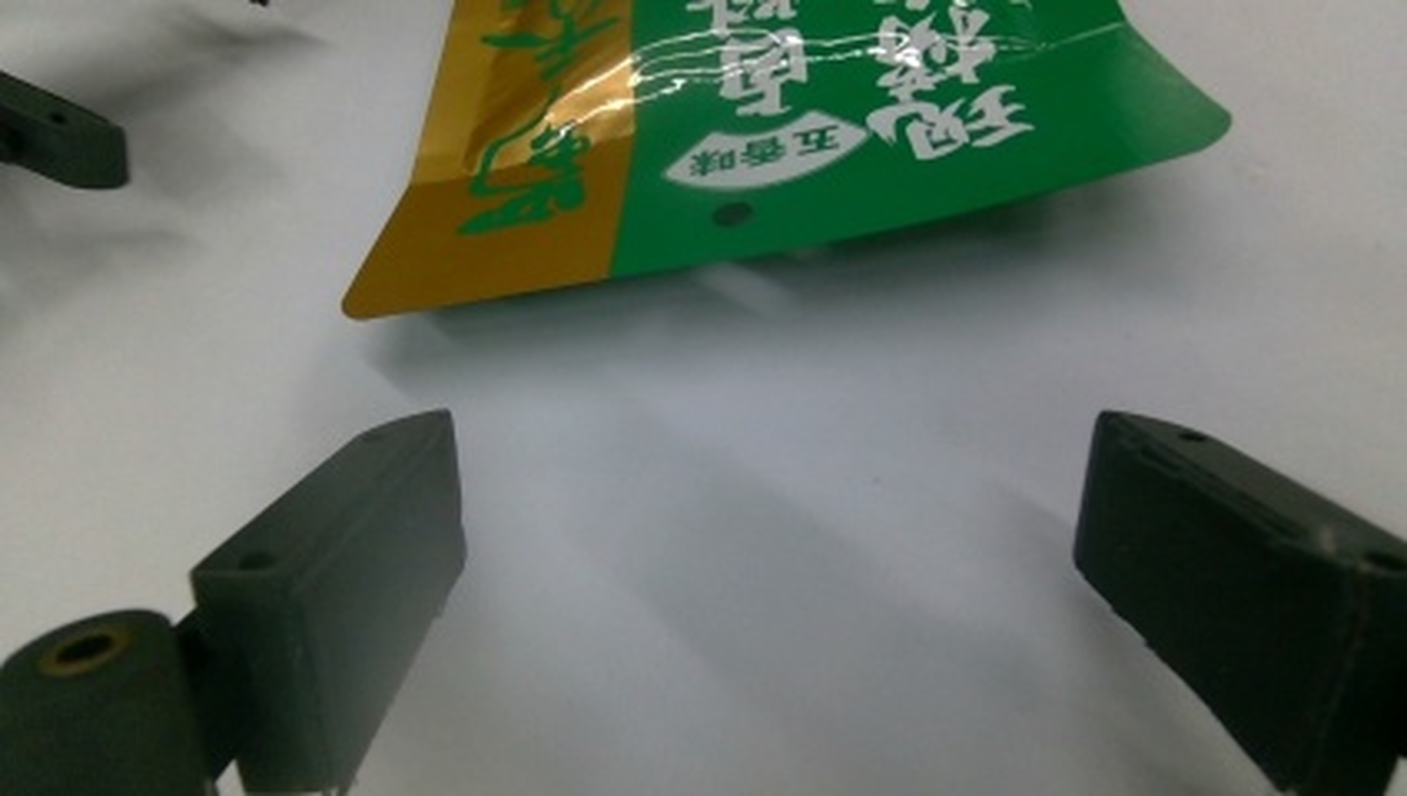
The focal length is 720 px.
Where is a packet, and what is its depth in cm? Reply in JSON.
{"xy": [662, 134], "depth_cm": 16.0}
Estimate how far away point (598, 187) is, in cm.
15.4
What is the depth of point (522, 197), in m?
0.158
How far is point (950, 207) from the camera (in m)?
0.126
